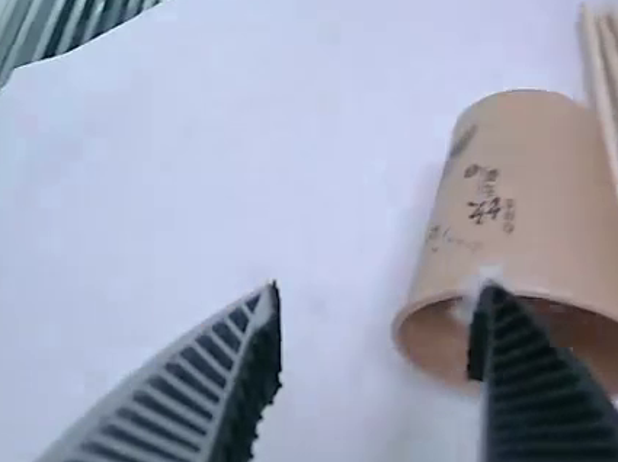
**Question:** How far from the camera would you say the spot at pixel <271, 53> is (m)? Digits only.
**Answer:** 0.410

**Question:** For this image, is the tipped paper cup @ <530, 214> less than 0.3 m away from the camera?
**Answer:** Yes.

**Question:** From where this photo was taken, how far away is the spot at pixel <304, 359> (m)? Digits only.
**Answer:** 0.280

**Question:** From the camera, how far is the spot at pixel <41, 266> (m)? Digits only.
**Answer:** 0.436

